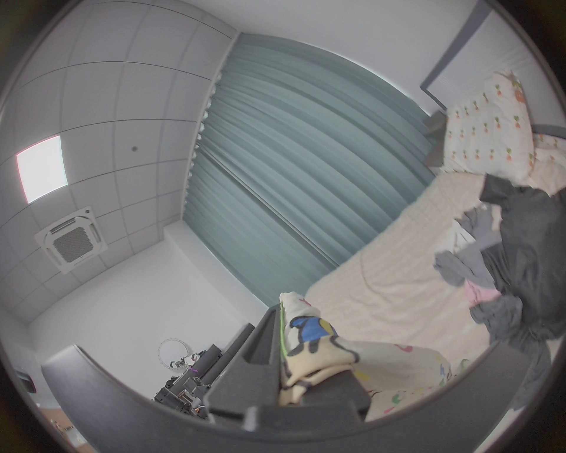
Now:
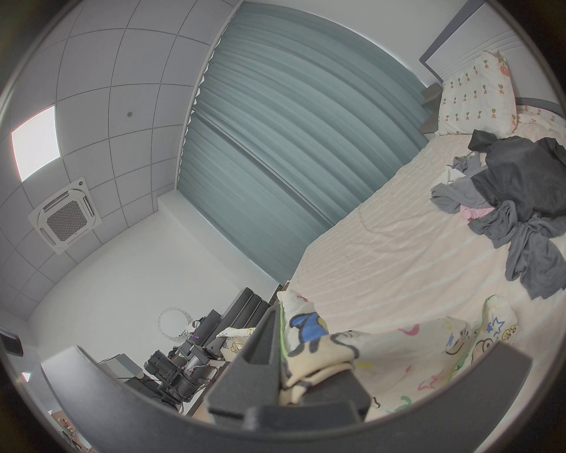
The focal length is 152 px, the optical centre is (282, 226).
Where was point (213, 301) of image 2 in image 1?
[214, 335]
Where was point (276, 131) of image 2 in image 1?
[276, 170]
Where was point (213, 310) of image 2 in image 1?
[213, 345]
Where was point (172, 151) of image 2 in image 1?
[178, 184]
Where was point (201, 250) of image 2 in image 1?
[204, 282]
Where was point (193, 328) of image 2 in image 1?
[192, 361]
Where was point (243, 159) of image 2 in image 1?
[245, 197]
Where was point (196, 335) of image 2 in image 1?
[195, 368]
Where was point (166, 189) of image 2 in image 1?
[171, 219]
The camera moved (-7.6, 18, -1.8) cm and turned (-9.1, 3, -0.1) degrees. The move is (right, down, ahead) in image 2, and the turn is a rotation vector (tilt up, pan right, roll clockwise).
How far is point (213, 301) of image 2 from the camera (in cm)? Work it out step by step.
Same point in image 1: (214, 335)
Lens distortion: too large to triangulate
Estimated depth ≈ 231.8 cm
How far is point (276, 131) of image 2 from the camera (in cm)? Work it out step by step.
Same point in image 1: (276, 170)
Lens distortion: too large to triangulate
Estimated depth ≈ 145.8 cm
